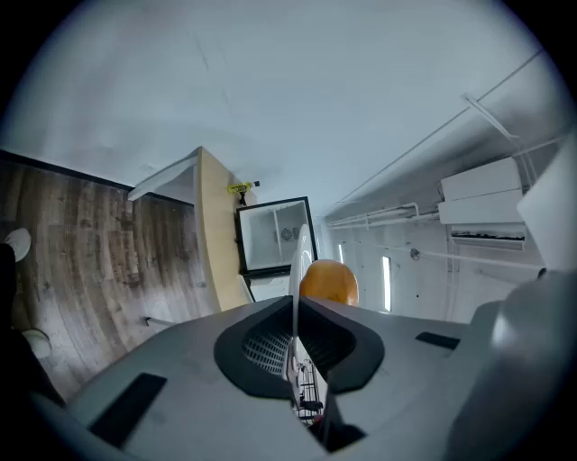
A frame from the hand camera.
**Question:** What's the 3D distance pixel [178, 219] to pixel [330, 246]?
**Answer:** 484.5 centimetres

**Question:** what depth is the food near [328, 282] at
**Answer:** 12.5 centimetres

**Question:** Check whether the distance from the camera to pixel [282, 131] exceeds 130 centimetres. Yes or no?
**Answer:** no

**Question:** Where along the depth axis is pixel [251, 181], counting from the camera?
**Answer:** 107.3 centimetres

**Question:** Which is farther from the spot the photo was taken from, pixel [178, 219] or pixel [330, 246]?
**Answer:** pixel [330, 246]

**Question:** How far does the camera sit from pixel [333, 235]?
**Answer:** 508.4 centimetres

**Question:** I need the actual distance from pixel [276, 146] to the food near [328, 282], not the on-screen one.
**Answer:** 74.8 centimetres

